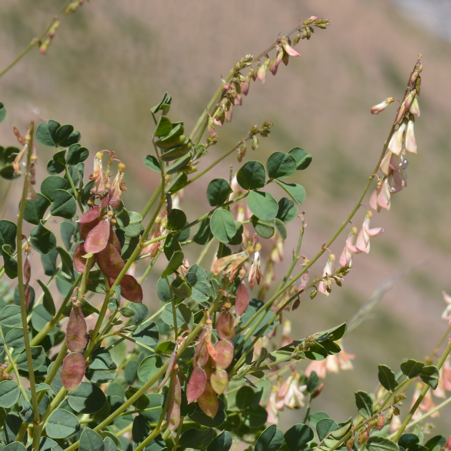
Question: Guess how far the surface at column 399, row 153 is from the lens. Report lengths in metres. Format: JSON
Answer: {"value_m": 0.295}

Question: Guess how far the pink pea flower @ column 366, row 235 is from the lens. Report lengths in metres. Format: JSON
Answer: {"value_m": 0.318}

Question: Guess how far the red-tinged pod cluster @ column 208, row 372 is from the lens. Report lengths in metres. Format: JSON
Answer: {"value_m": 0.252}

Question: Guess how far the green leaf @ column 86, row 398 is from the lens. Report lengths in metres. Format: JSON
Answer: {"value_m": 0.283}

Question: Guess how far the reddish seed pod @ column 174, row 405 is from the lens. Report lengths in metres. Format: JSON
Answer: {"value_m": 0.245}

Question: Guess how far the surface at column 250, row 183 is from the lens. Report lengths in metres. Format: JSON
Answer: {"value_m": 0.303}

